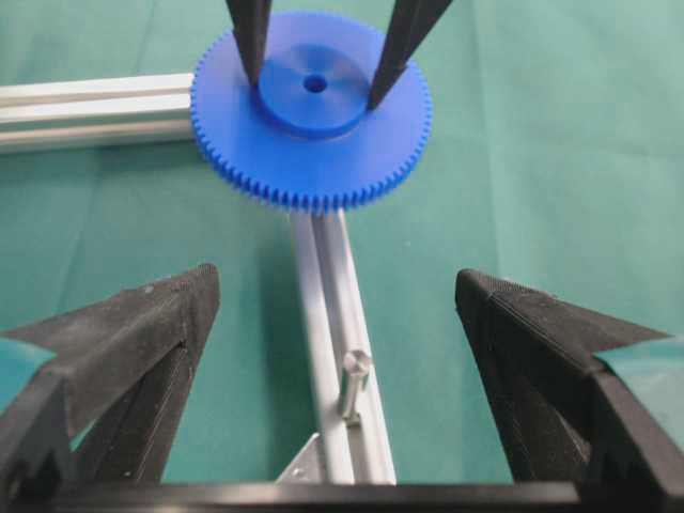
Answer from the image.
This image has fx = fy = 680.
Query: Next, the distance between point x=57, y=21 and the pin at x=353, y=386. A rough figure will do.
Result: Around 31 centimetres
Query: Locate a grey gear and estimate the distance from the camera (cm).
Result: Grey gear not visible
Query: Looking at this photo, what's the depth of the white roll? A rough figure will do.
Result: No white roll visible
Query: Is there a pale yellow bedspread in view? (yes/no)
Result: No
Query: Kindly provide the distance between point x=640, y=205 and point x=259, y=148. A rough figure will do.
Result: Around 22 centimetres
